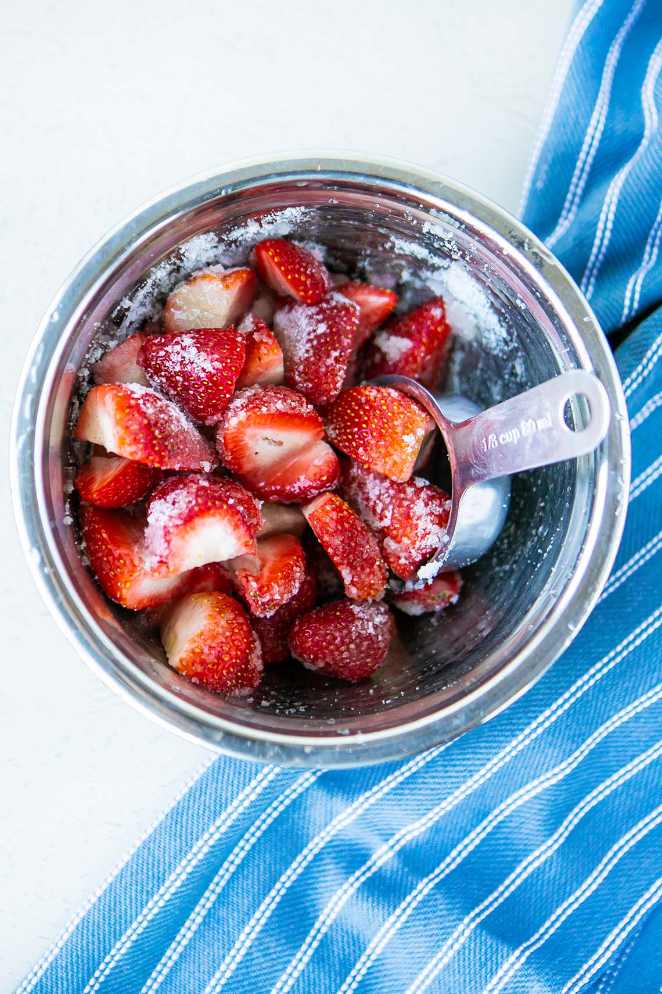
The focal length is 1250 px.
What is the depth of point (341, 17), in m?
0.472
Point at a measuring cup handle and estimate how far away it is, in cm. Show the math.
Pixel: (530, 429)
Edge pixels: (457, 461), (607, 396)
Span in pixels = sqrt((607 - 457)^2 + (461 - 396)^2) = 163 px
Physical span: about 4.8 cm
Distance = focal length * physical span / span in pixels = 1250 * 4.8 / 163 = 36.8 cm
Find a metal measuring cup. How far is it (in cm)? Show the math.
Pixel: (501, 451)
Edge pixels: (418, 572), (583, 369)
Span in pixels = sqrt((583 - 418)^2 + (572 - 369)^2) = 262 px
Physical span: about 8.1 cm
Distance = focal length * physical span / span in pixels = 1250 * 8.1 / 262 = 38.6 cm
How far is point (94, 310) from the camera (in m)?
0.383
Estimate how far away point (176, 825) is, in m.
0.448
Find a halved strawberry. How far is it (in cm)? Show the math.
Pixel: (143, 428)
Edge pixels: (83, 404), (218, 459)
Span in pixels = sqrt((218 - 83)^2 + (459 - 404)^2) = 146 px
Physical span: about 4.4 cm
Distance = focal length * physical span / span in pixels = 1250 * 4.4 / 146 = 37.7 cm
